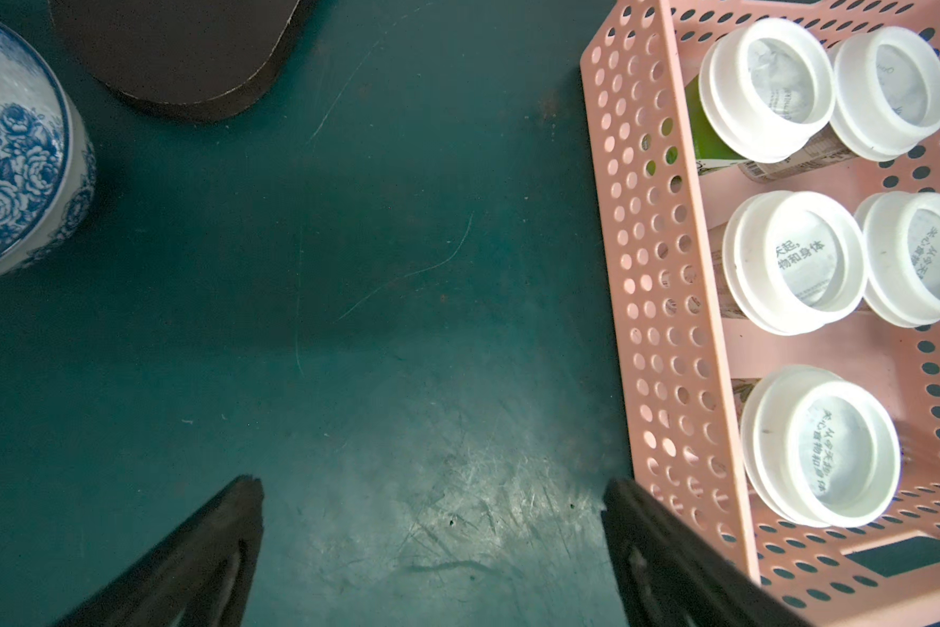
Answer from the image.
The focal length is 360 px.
Distance between end-effector fingertips and the blue-and-white bowl at pixel (12, 159) (centimetres)? Round it. Write numbers in words.
twenty centimetres

Should the TCP slide left or right to align with the basket at pixel (682, 348)?
right

If the hand keeps moving straight where it points, how far until the fingertips are level with the basket at pixel (682, 348) (centimetres)? Round it. Write numbers in words.
nine centimetres

